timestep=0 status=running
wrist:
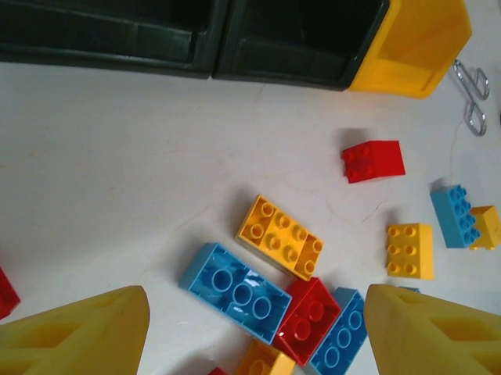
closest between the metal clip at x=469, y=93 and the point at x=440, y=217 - the point at x=440, y=217
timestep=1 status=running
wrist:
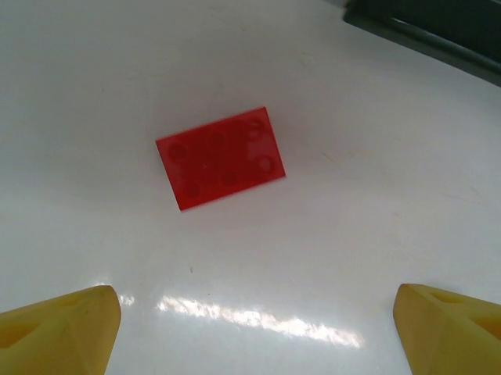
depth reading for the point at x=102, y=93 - 136 mm
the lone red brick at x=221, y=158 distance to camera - 127 mm
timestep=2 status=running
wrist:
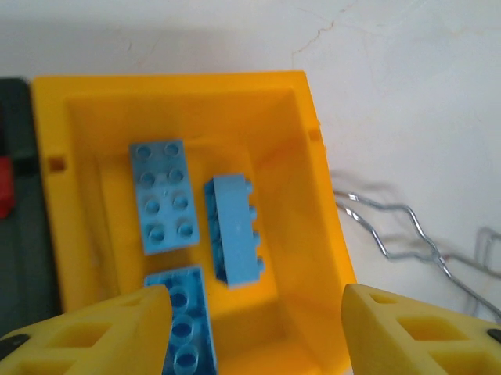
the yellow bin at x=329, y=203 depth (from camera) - 149 mm
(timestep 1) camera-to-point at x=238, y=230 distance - 152 mm
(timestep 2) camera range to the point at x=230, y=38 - 232 mm
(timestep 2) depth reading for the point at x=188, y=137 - 189 mm
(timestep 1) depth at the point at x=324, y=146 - 152 mm
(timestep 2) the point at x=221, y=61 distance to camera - 227 mm
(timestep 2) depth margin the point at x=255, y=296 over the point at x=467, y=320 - 137 mm
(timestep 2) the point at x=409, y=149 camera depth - 274 mm
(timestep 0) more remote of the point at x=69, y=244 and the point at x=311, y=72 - the point at x=311, y=72
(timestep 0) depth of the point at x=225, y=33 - 180 mm
